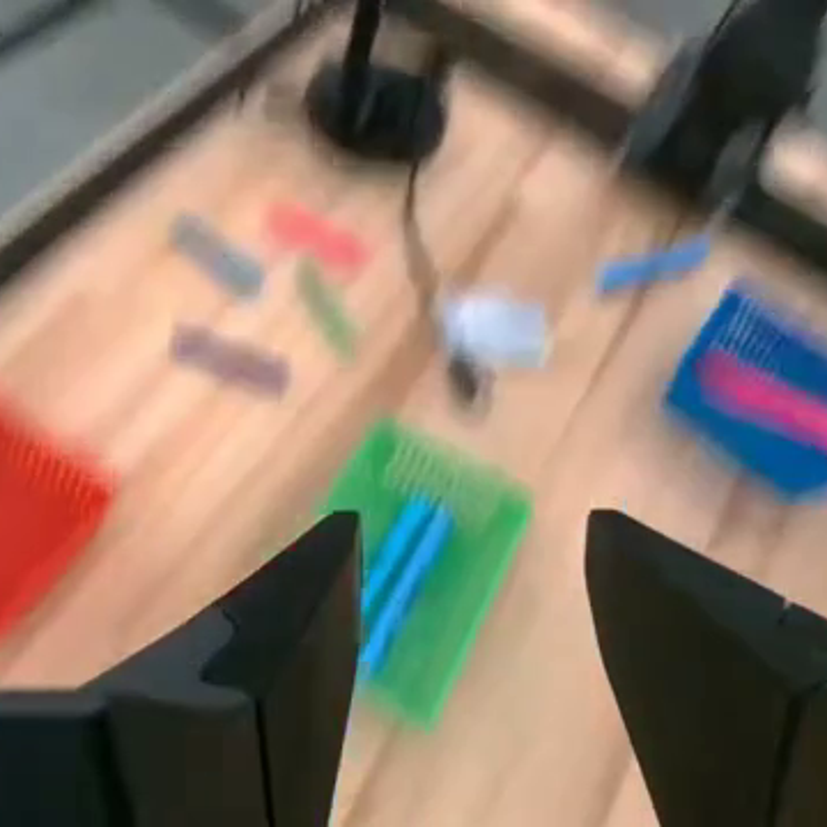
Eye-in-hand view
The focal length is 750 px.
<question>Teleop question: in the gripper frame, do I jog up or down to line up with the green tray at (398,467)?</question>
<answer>down</answer>
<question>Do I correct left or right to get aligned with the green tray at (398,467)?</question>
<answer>left</answer>
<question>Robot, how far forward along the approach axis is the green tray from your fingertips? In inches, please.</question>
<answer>14.2 inches</answer>
